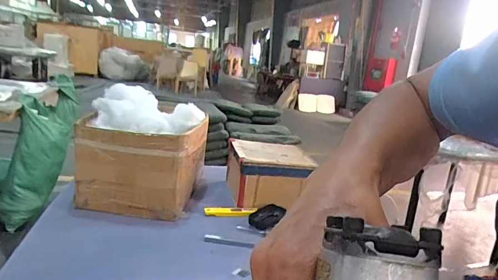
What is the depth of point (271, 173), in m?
0.928
